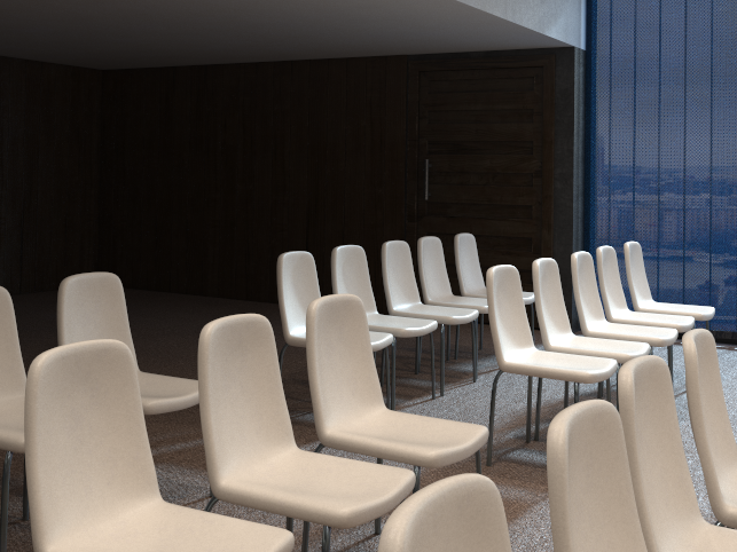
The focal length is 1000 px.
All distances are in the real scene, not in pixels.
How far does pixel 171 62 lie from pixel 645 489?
28.3 feet

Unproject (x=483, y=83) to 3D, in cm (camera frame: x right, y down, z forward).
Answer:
(104, -175, 904)

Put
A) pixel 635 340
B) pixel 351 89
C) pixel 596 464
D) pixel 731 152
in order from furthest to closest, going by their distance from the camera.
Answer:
pixel 351 89, pixel 731 152, pixel 635 340, pixel 596 464

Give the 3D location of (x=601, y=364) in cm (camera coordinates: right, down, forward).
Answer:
(108, 40, 487)

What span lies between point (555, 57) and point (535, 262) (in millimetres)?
3866

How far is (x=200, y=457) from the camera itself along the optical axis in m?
4.77

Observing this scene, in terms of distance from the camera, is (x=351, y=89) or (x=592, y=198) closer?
(x=592, y=198)

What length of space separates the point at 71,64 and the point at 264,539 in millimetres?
9143

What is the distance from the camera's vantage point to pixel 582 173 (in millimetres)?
8923

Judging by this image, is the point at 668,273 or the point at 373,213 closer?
the point at 668,273

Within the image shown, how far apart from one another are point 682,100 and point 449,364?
10.3 feet

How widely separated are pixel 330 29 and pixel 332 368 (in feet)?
15.3

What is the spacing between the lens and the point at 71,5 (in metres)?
6.65

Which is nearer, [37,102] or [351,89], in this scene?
[351,89]

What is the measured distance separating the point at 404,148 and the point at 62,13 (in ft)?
11.7

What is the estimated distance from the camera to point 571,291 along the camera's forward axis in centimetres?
880

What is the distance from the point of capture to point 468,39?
8214 millimetres

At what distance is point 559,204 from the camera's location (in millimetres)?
8778

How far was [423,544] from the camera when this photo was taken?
142 centimetres

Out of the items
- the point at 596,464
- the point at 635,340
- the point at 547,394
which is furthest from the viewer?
the point at 547,394

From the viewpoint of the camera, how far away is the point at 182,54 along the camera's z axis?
31.2 ft

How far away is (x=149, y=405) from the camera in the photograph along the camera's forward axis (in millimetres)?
3759

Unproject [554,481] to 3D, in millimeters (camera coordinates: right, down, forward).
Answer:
(318, 349, 1827)
